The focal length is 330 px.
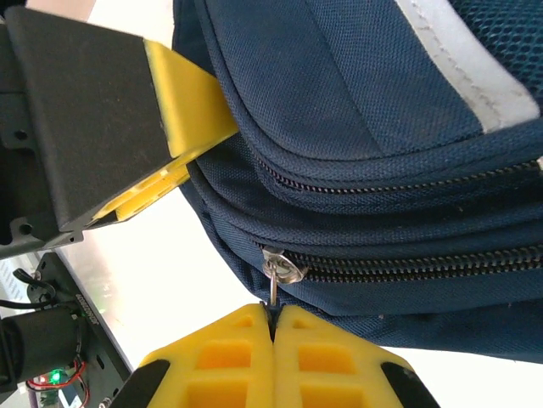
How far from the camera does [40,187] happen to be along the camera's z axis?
0.093 metres

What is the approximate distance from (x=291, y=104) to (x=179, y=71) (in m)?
0.036

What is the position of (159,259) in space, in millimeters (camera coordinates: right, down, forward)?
(-102, 52, 309)

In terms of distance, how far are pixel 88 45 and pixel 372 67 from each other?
76mm

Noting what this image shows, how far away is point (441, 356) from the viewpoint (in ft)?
0.629

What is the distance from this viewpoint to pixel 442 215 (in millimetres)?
91

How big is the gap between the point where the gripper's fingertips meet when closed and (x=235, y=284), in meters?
0.176

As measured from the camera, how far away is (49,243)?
3.81 inches

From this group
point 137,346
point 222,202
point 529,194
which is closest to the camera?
point 529,194

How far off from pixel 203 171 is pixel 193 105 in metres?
0.026

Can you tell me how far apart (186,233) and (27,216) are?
0.203 m

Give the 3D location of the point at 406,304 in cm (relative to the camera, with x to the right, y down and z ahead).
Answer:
(4.4, 3.2, 10.5)

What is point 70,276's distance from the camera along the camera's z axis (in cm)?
37.9

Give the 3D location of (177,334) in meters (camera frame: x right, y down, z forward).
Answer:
(-0.082, 0.115, 0.294)

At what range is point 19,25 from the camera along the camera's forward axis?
0.083m

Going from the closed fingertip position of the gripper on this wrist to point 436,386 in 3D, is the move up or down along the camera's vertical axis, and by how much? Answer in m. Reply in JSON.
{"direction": "down", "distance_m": 0.072}

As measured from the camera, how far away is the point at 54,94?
8.6cm

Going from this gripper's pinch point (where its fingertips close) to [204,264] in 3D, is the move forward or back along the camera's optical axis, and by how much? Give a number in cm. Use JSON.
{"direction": "forward", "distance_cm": 18.9}

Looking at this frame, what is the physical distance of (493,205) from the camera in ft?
0.286

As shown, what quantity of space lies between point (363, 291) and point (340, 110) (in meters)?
0.057

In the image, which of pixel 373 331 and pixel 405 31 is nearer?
pixel 405 31

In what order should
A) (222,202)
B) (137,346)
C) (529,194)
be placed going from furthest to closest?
(137,346)
(222,202)
(529,194)

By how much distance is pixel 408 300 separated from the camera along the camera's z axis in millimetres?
104

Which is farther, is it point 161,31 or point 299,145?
point 161,31

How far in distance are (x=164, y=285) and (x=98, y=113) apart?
24.3 cm

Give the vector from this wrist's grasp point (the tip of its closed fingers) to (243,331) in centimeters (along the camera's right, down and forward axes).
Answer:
(-0.7, -0.5, -1.9)

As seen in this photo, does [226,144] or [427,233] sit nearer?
[427,233]
